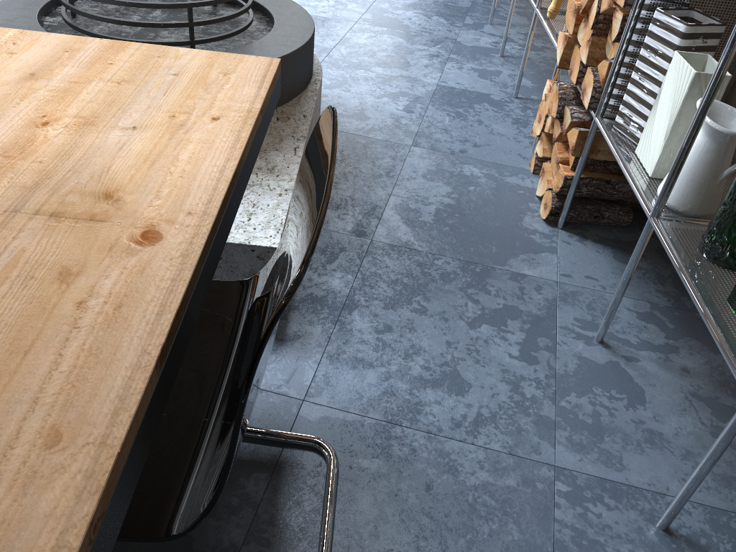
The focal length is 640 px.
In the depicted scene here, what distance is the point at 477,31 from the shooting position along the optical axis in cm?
386

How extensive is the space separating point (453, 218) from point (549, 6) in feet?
3.81

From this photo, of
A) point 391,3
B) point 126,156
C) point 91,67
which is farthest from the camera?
point 391,3

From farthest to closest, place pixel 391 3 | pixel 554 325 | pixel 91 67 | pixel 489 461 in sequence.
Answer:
1. pixel 391 3
2. pixel 554 325
3. pixel 489 461
4. pixel 91 67

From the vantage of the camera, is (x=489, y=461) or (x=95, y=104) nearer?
(x=95, y=104)

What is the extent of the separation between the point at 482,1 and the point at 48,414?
4435 mm

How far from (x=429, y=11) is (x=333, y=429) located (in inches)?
132

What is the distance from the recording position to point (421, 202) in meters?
2.28

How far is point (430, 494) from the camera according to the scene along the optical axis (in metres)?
1.36

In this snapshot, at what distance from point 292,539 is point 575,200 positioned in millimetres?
1517

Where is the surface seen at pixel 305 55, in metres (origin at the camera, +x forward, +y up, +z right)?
(2.24, 0.77, -0.22)

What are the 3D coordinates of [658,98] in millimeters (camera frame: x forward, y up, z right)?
(1684, 465, 768)

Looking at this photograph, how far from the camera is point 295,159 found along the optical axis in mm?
1926

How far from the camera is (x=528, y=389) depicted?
1.63 meters

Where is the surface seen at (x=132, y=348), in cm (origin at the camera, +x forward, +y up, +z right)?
(64, -7, -24)

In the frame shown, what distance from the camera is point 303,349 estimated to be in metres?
1.66

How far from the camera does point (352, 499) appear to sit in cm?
134

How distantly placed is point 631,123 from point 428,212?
0.71 meters

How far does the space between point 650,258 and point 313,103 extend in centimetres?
127

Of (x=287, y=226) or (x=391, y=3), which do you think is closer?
(x=287, y=226)

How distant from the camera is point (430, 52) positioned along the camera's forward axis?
3488 millimetres

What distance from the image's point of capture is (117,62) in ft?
3.89

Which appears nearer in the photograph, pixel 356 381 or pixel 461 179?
pixel 356 381
